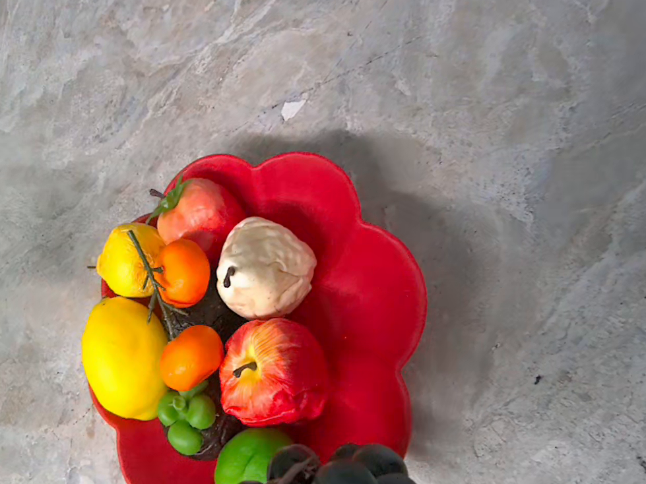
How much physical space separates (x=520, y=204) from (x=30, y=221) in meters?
0.46

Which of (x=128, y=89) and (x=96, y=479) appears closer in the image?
(x=96, y=479)

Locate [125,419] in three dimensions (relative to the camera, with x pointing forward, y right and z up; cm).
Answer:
(30.4, -14.9, -12.6)

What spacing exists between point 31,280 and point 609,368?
0.49 m

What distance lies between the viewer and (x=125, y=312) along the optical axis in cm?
29.6

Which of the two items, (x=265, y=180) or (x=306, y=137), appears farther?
(x=306, y=137)

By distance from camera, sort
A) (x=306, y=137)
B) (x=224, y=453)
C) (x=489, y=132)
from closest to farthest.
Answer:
(x=224, y=453)
(x=489, y=132)
(x=306, y=137)

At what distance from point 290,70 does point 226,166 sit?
0.11m

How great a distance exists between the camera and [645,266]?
0.983 ft

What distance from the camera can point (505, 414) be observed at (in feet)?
0.96

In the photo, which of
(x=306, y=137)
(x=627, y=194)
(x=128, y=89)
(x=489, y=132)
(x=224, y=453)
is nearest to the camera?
(x=224, y=453)

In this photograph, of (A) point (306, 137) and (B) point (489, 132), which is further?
(A) point (306, 137)

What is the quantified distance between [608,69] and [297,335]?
0.792 ft

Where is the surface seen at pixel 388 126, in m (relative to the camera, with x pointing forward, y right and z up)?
(0.360, 0.043, 0.077)

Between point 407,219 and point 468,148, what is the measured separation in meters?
0.06

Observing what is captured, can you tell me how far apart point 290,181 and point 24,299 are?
0.33 m

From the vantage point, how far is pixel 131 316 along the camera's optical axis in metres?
0.30

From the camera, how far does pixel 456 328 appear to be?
31.3 centimetres

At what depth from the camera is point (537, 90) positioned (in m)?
0.34

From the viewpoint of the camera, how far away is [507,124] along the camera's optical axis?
339mm

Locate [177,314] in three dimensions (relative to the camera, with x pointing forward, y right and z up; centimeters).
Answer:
(30.0, -10.3, -4.8)

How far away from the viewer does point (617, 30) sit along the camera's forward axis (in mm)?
339

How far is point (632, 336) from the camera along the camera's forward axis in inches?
11.49
